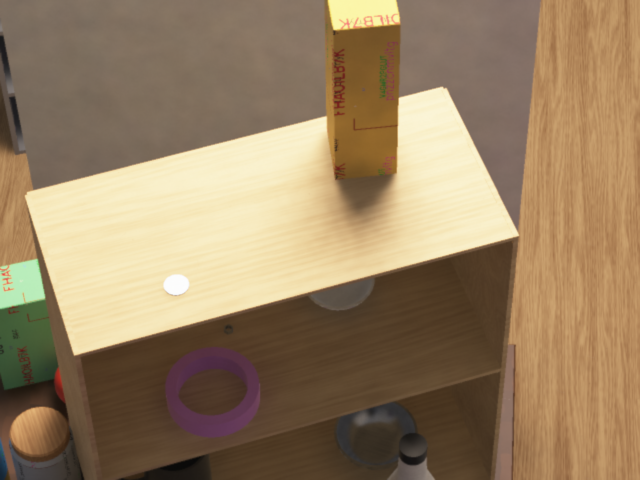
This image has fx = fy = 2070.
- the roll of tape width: 0.10 m.
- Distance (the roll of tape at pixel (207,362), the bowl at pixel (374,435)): 0.30 m.
